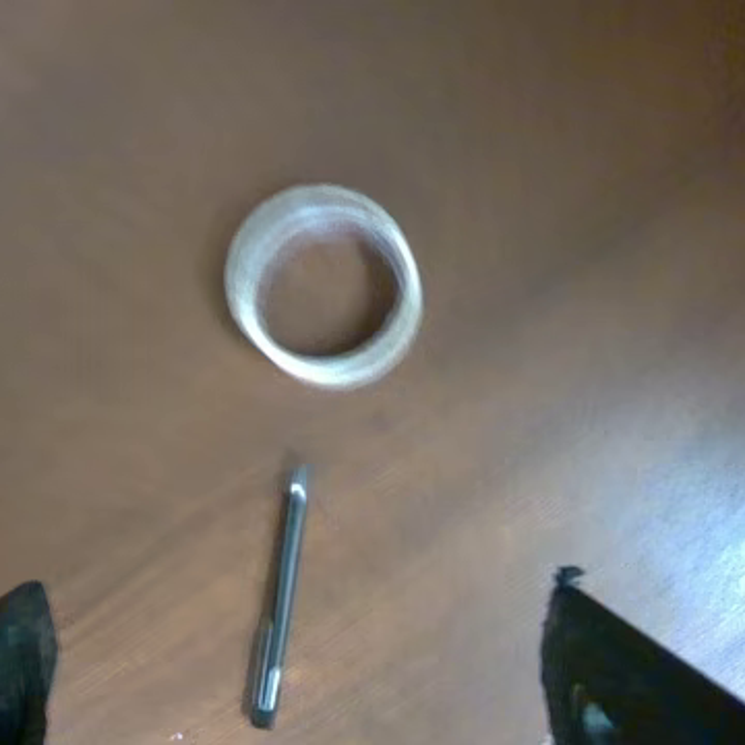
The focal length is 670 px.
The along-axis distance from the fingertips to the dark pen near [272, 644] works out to 19.6 centimeters.
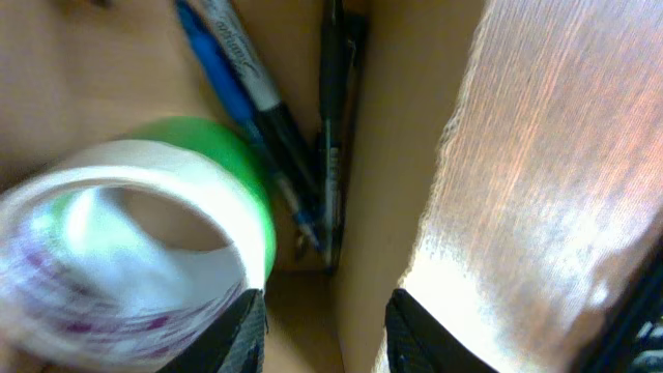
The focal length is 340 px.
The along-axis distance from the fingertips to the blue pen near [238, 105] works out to 9.6 centimeters.
